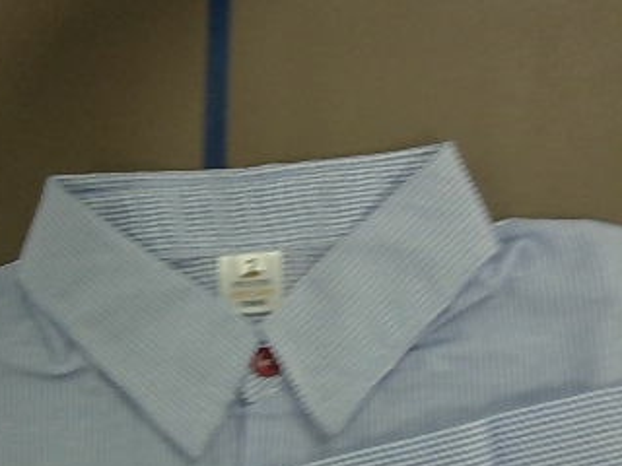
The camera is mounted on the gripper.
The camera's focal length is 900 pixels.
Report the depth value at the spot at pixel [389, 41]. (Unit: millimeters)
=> I'd say 391 millimeters.
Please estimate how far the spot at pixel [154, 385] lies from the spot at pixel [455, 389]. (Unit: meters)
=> About 0.119 meters.
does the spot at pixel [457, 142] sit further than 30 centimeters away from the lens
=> yes
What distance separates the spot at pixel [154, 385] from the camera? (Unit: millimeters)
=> The camera is 353 millimeters from the spot at pixel [154, 385].
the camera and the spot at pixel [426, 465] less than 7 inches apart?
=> no
